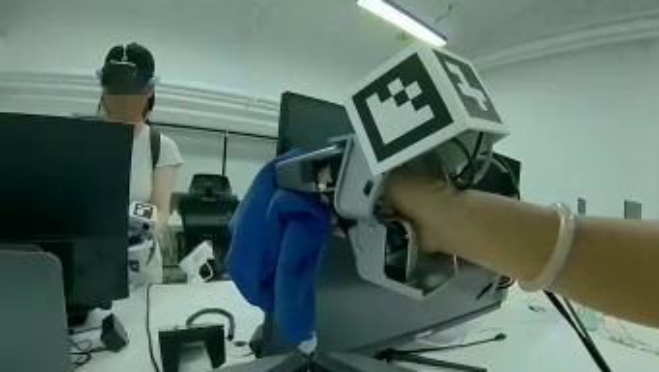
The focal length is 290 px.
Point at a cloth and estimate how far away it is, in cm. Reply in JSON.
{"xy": [277, 245], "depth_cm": 27.3}
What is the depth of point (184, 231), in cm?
232.0
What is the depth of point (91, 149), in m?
0.471
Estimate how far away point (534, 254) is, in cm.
17.0
